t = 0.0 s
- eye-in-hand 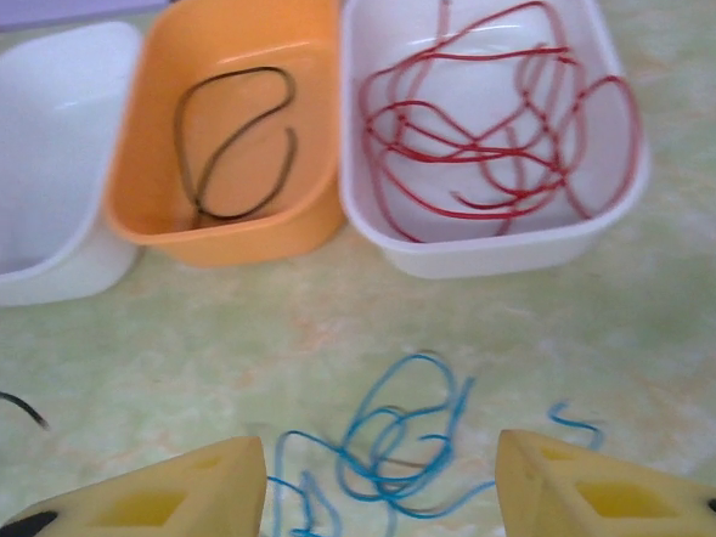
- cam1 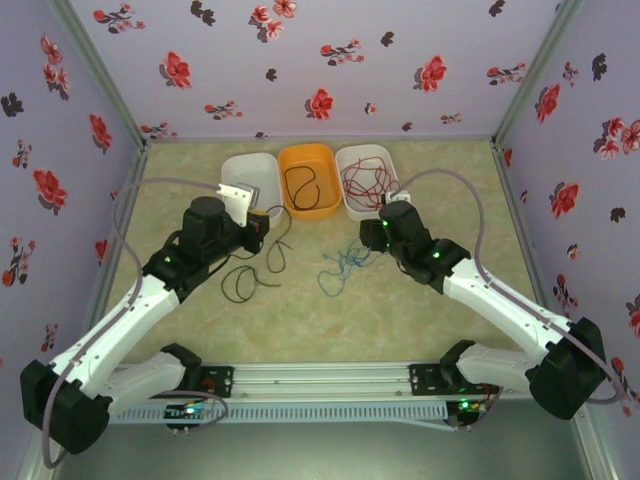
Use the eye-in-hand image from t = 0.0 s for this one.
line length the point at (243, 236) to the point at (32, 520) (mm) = 229
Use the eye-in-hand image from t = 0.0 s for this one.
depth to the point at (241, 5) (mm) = 403
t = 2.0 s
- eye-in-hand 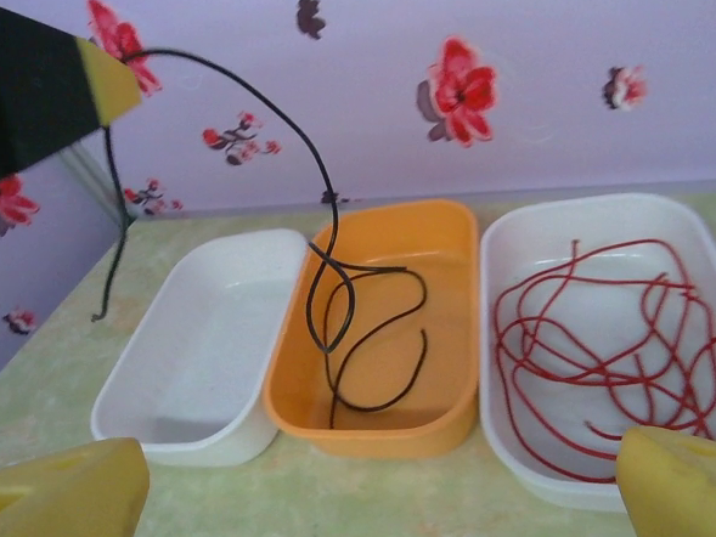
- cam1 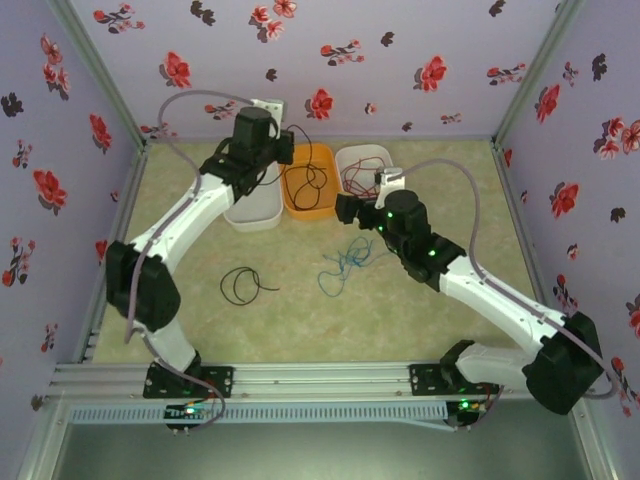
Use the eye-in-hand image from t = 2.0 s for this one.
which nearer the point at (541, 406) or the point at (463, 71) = point at (541, 406)
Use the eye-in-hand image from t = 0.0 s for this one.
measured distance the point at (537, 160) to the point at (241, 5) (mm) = 281
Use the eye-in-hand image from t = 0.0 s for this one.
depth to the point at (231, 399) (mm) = 304
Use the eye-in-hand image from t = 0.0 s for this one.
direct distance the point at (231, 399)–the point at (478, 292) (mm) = 171
